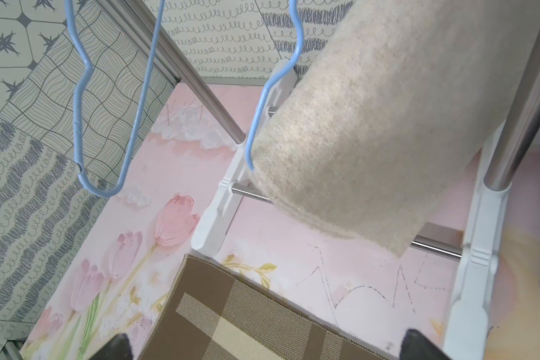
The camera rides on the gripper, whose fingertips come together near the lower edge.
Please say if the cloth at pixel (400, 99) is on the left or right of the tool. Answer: Pretty sure it's right.
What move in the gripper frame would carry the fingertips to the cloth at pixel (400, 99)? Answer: It's 0.081 m to the right, 0.056 m up and 0.112 m forward.
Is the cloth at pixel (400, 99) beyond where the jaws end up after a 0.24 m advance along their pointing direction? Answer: No
